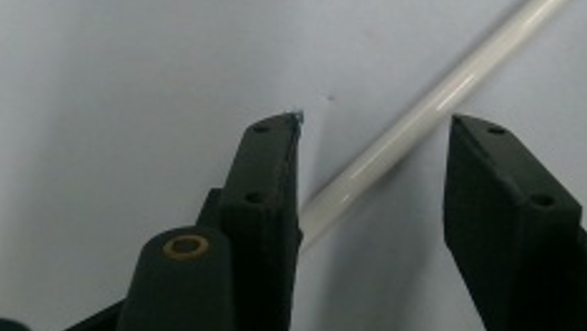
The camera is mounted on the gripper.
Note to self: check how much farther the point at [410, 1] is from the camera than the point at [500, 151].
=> 3.7 cm.
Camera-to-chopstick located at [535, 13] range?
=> 11.7 cm.
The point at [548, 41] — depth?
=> 11.8 cm.
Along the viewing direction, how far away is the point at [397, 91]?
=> 12.3 cm.
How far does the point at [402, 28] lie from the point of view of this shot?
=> 12.1 cm.
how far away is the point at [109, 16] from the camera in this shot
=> 12.8 cm.
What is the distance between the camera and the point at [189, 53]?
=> 12.7 cm.
